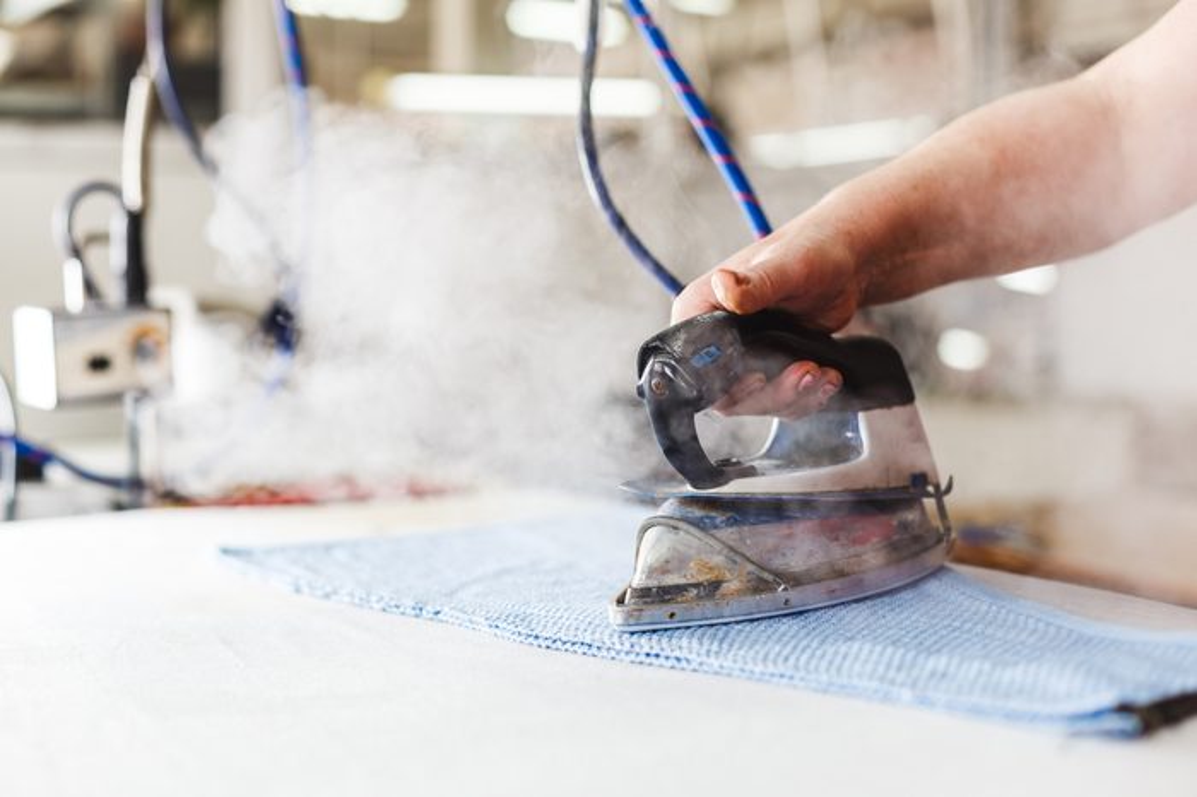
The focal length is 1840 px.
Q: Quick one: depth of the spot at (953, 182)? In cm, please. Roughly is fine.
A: Roughly 122 cm.
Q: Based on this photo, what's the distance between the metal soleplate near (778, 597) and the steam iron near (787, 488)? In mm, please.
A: Around 66 mm.
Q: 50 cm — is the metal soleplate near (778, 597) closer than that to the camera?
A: nope
